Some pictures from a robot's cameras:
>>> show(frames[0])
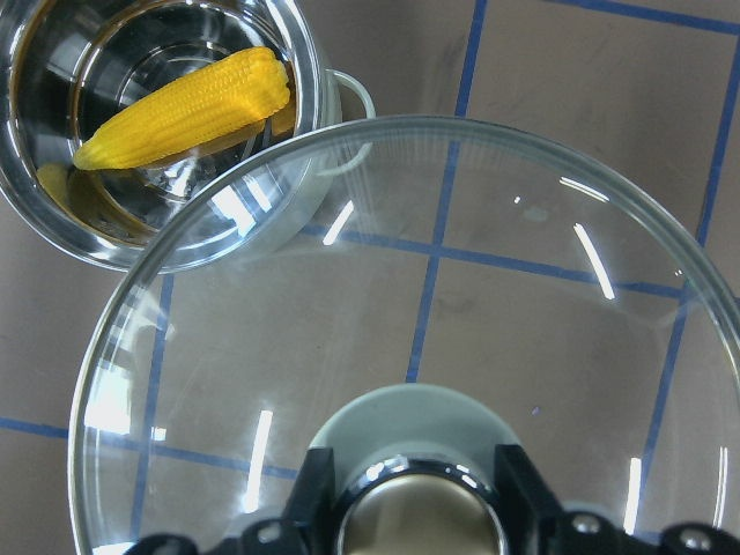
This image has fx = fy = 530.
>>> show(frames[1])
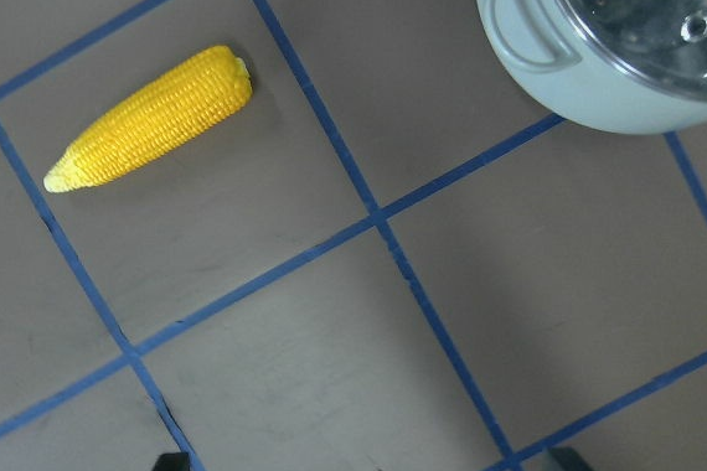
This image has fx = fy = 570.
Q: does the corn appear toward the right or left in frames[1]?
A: left
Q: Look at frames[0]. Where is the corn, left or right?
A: left
